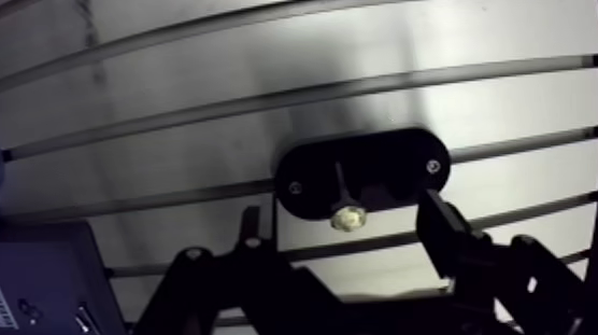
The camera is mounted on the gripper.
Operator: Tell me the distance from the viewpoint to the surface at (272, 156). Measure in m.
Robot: The depth is 0.24 m.
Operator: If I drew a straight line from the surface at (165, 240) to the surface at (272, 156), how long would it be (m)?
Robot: Just about 0.09 m.
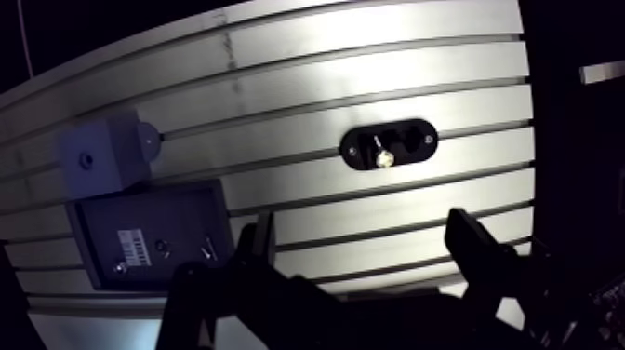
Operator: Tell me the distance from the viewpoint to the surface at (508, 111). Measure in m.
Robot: The depth is 0.35 m.
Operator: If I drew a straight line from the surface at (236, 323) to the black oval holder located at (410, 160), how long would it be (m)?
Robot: Just about 0.29 m.
